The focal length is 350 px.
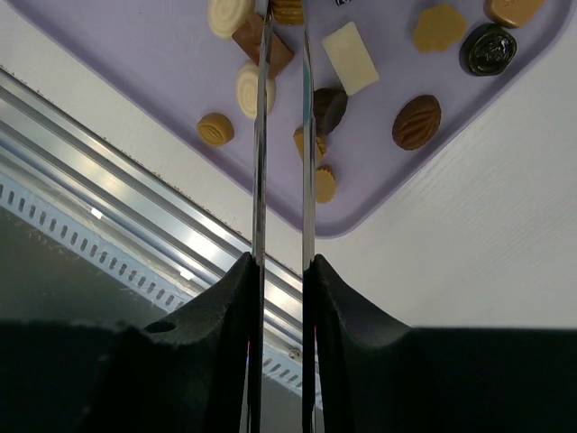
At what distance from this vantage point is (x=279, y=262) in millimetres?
310

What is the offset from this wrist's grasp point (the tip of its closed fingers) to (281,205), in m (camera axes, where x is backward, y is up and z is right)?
(-0.127, 0.026, -0.004)

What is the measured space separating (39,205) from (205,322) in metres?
0.335

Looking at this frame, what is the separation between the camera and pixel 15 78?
0.893 feet

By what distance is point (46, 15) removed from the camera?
0.242 m

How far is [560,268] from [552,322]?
5.5 centimetres

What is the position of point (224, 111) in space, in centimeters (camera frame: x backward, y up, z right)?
(-25.2, 7.5, -4.7)

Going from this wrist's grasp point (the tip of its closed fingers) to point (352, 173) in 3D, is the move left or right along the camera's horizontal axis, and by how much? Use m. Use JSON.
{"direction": "right", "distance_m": 0.048}

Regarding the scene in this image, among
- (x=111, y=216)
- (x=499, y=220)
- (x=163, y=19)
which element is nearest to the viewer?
(x=163, y=19)

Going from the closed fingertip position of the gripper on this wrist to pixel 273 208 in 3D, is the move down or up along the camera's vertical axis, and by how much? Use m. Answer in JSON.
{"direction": "up", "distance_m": 0.024}

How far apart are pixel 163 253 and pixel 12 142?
15.9cm

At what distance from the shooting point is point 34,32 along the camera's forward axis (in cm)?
25.2

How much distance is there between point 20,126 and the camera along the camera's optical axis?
0.292m

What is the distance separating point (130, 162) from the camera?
11.40 inches

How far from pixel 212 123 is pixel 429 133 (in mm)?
144

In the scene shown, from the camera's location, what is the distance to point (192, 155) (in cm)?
27.6

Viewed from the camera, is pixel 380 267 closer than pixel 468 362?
No

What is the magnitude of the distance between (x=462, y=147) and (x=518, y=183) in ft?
0.156

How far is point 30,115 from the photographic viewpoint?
0.286 meters

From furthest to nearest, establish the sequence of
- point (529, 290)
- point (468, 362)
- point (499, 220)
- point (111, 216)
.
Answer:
point (111, 216) → point (529, 290) → point (499, 220) → point (468, 362)

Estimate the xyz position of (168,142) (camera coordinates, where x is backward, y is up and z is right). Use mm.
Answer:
(-274, 57, -95)

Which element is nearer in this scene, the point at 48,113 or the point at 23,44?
the point at 23,44

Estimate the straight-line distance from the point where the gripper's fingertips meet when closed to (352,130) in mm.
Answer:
127

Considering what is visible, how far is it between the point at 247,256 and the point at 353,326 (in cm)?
6.9

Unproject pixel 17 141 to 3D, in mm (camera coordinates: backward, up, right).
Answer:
(-300, 64, -234)

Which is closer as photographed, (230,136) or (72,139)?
(230,136)

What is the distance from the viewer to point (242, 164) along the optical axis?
0.269m
